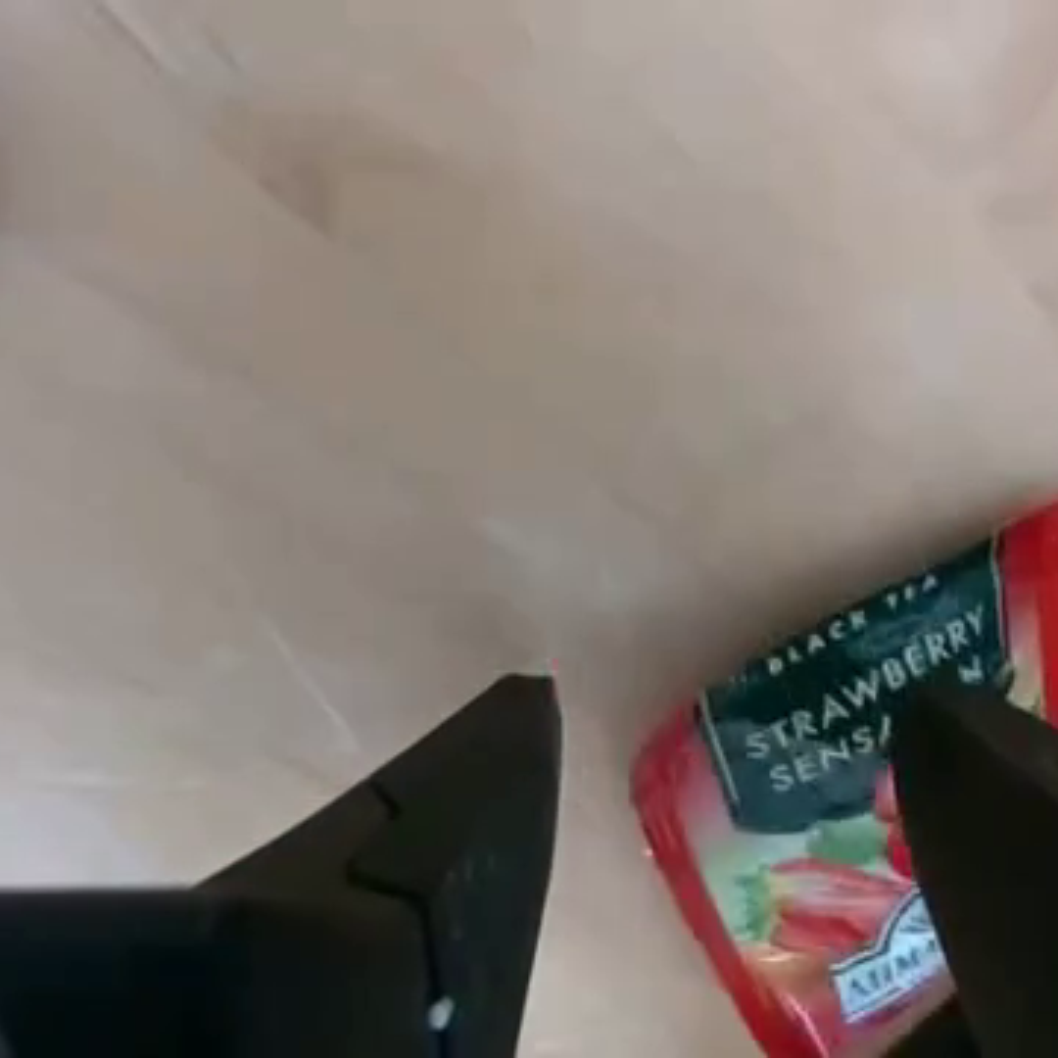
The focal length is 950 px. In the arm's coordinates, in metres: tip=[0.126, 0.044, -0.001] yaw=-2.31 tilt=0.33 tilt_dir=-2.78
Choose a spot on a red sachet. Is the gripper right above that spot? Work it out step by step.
Red sachet: at (762, 768)
Where the gripper would land: (695, 643)
Gap right in the image ≈ 0.008 m
Gap up in the image ≈ -0.018 m
Image right, in the arm's axes = (cos(yaw), sin(yaw)) = (cos(-2.31), sin(-2.31)) = (-0.674, -0.739)
Image up, in the arm's axes = (-sin(yaw), cos(yaw)) = (0.739, -0.674)
Move = gap right · image right + gap up · image up = 0.008 · (-0.674, -0.739) + (-0.018) · (0.739, -0.674) = (-0.019, 0.006) m
Goal = tip + move = (0.126, 0.044) + (-0.019, 0.006) = (0.107, 0.050) m
Distance to move = √((-0.019)² + 0.006²) = 0.01992 m
Lined up (within 0.02 m)? 0.01992 < 0.02, so yes
